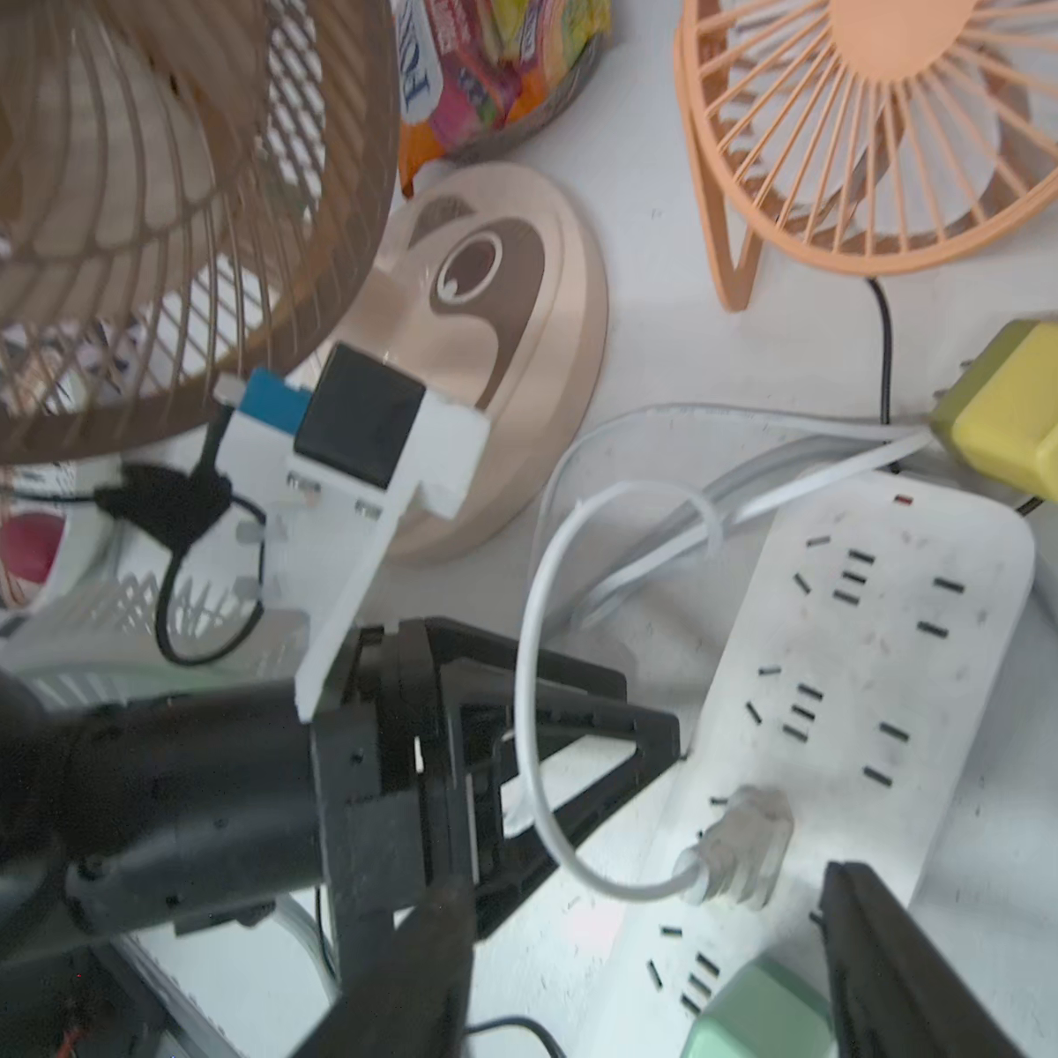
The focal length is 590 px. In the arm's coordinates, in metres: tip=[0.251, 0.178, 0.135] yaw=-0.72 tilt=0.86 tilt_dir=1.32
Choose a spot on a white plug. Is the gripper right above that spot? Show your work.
White plug: pixel (733, 857)
Where the gripper would land: (741, 811)
Offset right in the picture: about -0.001 m
Offset up in the picture: about -0.011 m
Picture right, in the arm's axes = (cos(yaw), sin(yaw)) = (cos(-0.72), sin(-0.72)) = (0.752, -0.659)
Picture up, in the arm's axes = (-sin(yaw), cos(yaw)) = (0.659, 0.752)
Move = offset right * picture right + offset up * picture up = -0.001 * (0.752, -0.659) + (-0.011) * (0.659, 0.752) = (-0.008, -0.008) m
Goal = tip + move = (0.251, 0.178) + (-0.008, -0.008) = (0.243, 0.170) m
Length of the move = sqrt((-0.008)^2 + (-0.008)^2) = 0.011 m
Lined up (within 0.02 m)? 0.011 < 0.02, so yes
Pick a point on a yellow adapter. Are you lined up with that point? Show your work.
Yellow adapter: pixel (1033, 416)
Where the gripper would land: (741, 811)
Offset right in the picture: about 0.086 m
Offset up in the picture: about 0.099 m
Picture right, in the arm's axes = (cos(yaw), sin(yaw)) = (cos(-0.72), sin(-0.72)) = (0.752, -0.659)
Picture up, in the arm's axes = (-sin(yaw), cos(yaw)) = (0.659, 0.752)
Move = offset right * picture right + offset up * picture up = 0.086 * (0.752, -0.659) + 0.099 * (0.659, 0.752) = (0.130, 0.018) m
Goal = tip + move = (0.251, 0.178) + (0.130, 0.018) = (0.381, 0.196) m
Length of the move = sqrt(0.130^2 + 0.018^2) = 0.131 m
Lined up (within 0.02 m)? 0.131 >= 0.02, so no
